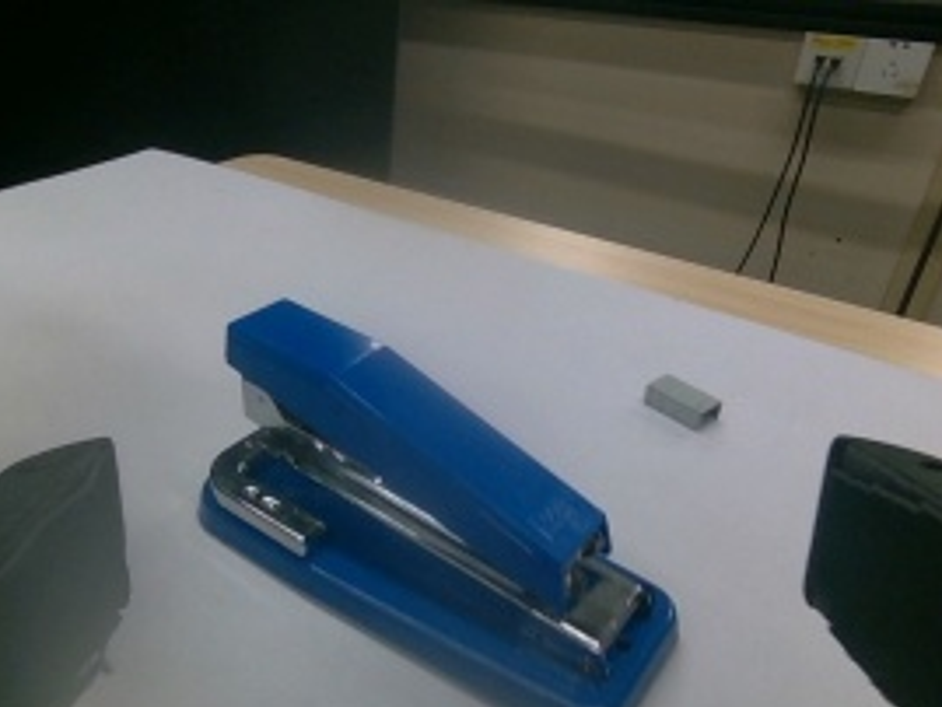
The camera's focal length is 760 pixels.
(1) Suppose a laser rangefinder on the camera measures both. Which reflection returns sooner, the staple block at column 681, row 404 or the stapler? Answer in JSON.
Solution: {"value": "the stapler"}
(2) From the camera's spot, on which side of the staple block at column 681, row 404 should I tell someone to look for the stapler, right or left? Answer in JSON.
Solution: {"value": "left"}
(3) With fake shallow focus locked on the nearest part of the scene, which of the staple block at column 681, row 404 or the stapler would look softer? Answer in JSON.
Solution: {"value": "the staple block"}
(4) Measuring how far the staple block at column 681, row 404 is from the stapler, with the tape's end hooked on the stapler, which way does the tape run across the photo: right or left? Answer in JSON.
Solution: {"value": "right"}
